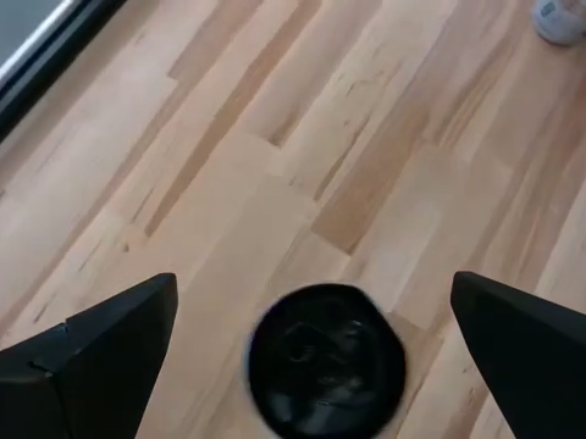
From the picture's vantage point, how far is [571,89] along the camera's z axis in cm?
34.9

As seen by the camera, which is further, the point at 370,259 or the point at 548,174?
the point at 548,174

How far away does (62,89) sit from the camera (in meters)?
0.310

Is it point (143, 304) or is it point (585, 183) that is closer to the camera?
point (143, 304)

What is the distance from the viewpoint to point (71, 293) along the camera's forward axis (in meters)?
0.275

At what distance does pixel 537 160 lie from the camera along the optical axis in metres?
0.330

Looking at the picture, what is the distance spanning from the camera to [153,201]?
0.296m

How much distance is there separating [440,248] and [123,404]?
27.2 cm

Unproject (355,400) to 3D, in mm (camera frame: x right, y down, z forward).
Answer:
(20, 59, 127)

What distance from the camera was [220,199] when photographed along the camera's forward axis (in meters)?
0.301

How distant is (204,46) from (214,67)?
21 mm

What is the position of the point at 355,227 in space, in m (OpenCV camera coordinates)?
(0.048, 0.006, 0.304)

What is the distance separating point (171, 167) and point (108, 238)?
7.1 cm

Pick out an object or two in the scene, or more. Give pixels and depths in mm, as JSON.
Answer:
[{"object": "can", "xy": [568, 18], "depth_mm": 335}]

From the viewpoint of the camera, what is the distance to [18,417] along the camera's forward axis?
50 mm

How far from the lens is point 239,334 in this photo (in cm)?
27.9

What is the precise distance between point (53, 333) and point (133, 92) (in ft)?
0.946

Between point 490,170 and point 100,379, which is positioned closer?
point 100,379
